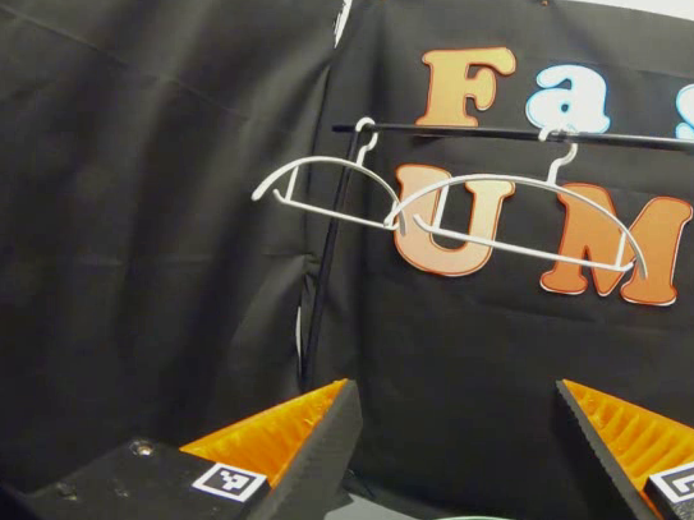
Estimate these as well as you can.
What's the range from the camera to the spot at pixel x=675, y=148? Tell me briefly. 354 mm from the camera.
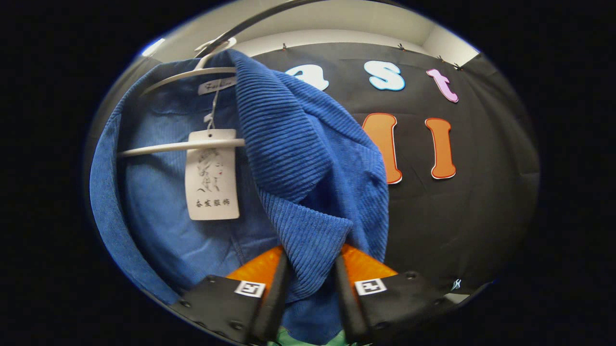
What's the range from the camera to the spot at pixel x=234, y=197? Tell me briefly. 131 mm from the camera.
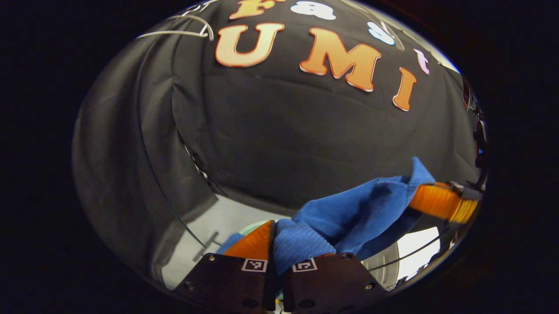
What's the range from the camera to the spot at pixel x=275, y=199? Tell me briefly. 901 mm from the camera.
